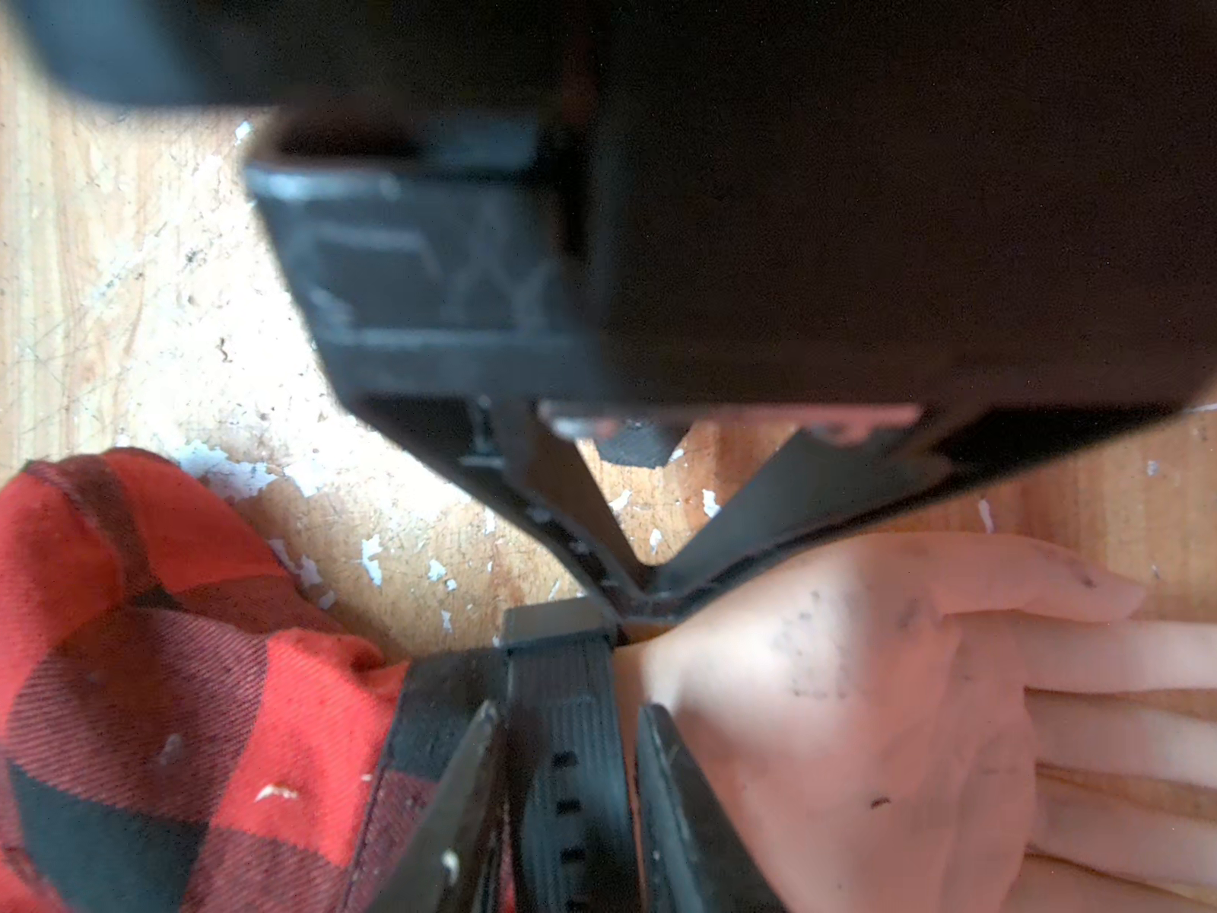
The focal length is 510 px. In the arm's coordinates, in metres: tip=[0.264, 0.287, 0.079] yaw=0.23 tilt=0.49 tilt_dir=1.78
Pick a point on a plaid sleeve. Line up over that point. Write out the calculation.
Plaid sleeve: pixel (122, 717)
Going straight down, the gripper lands at: (574, 736)
Error right in the picture ≈ -0.092 m
Error up in the picture ≈ -0.002 m
Picture right, in the arm's axes = (cos(yaw), sin(yaw)) = (cos(0.23), sin(0.23)) = (0.974, 0.228)
Picture up, in the arm's axes = (-sin(yaw), cos(yaw)) = (-0.228, 0.974)
Move = error right · picture right + error up · picture up = -0.092 · (0.974, 0.228) + (-0.002) · (-0.228, 0.974) = (-0.089, -0.023) m
Goal = tip + move = (0.264, 0.287) + (-0.089, -0.023) = (0.175, 0.264) m
Distance to move = √((-0.089)² + (-0.023)²) = 0.092 m
Lined up before moving (within 0.02 m)? 0.092 ≥ 0.02, so no
